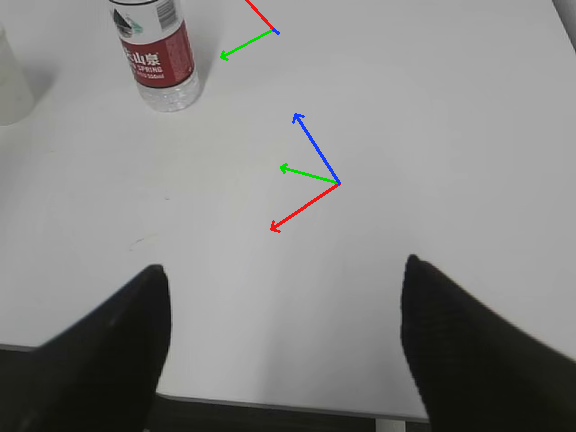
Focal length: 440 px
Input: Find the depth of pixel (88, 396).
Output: 7 cm
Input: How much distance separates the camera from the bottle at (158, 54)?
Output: 41 cm
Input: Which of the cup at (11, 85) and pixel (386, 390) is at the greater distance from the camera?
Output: the cup at (11, 85)
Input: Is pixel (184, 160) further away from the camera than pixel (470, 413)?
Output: yes
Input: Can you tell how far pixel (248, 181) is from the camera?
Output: 42 cm
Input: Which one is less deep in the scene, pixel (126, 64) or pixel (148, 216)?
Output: pixel (148, 216)
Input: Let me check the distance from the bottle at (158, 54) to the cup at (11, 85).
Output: 16 cm
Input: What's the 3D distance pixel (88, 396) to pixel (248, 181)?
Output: 34 cm
